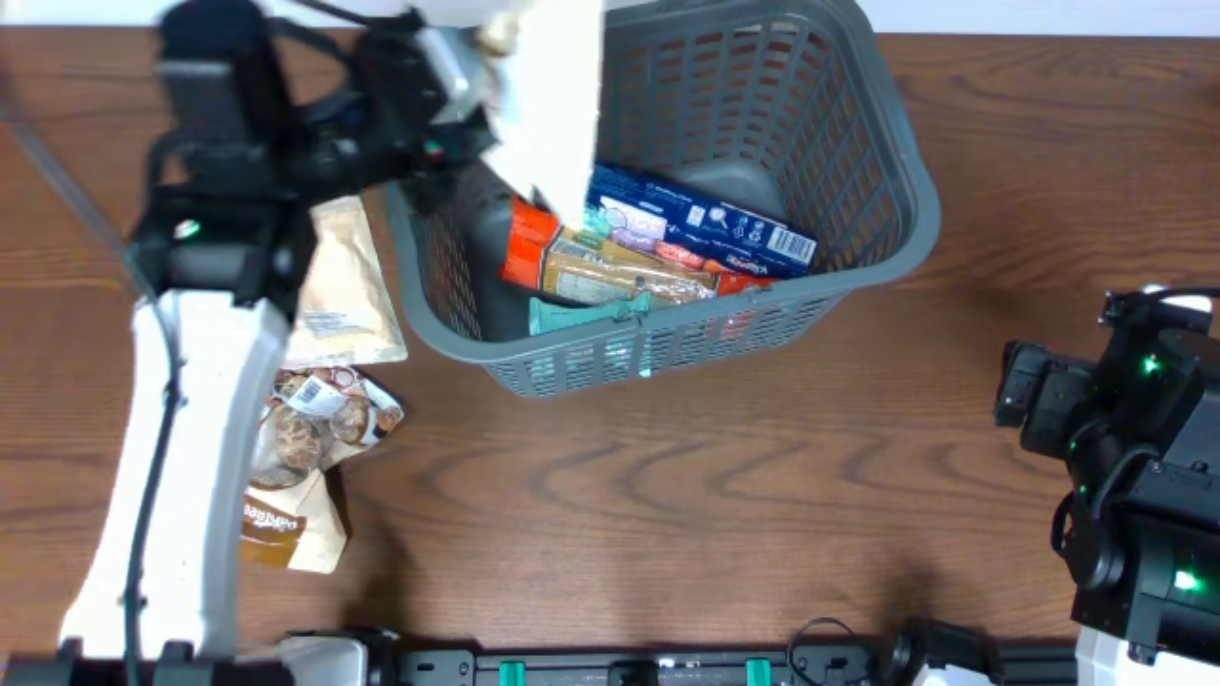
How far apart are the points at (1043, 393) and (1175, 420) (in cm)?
13.9
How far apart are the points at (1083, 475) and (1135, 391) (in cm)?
6.0
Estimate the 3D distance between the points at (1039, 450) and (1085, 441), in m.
0.06
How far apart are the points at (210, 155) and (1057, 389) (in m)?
0.55
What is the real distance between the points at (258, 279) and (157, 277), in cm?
5.1
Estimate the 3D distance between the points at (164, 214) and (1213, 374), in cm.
54.6
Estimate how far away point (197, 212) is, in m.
0.46
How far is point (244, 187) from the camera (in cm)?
48.2
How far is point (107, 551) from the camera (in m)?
0.40
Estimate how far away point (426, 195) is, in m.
0.55
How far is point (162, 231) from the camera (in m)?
0.45
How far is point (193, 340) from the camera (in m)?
0.43
